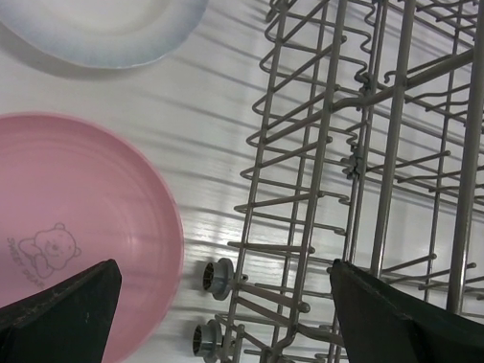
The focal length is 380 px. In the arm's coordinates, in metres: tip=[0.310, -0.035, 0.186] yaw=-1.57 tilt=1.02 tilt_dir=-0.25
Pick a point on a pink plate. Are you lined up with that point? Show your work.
Pink plate: at (35, 231)
Where the gripper would land if it went straight down: (152, 264)
Offset right in the picture ≈ -0.087 m
Offset up in the picture ≈ 0.026 m
Picture right, in the arm's axes = (cos(yaw), sin(yaw)) = (cos(-1.57), sin(-1.57)) = (0.001, -1.000)
Picture up, in the arm's axes = (-sin(yaw), cos(yaw)) = (1.000, 0.001)
Move = offset right × picture right + offset up × picture up = -0.087 × (0.001, -1.000) + 0.026 × (1.000, 0.001) = (0.026, 0.087) m
Goal = tip + move = (0.310, -0.035) + (0.026, 0.087) = (0.336, 0.052) m
Length of the move = √(0.026² + 0.087²) = 0.091 m
Lined up (within 0.02 m)? 0.091 ≥ 0.02, so no
